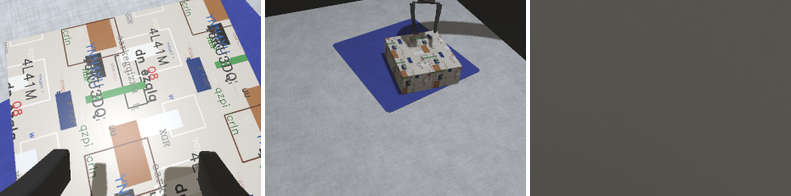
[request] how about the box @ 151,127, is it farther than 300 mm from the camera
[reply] no
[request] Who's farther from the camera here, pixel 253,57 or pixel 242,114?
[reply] pixel 253,57
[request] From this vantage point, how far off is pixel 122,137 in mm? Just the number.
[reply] 180
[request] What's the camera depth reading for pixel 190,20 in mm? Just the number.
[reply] 203
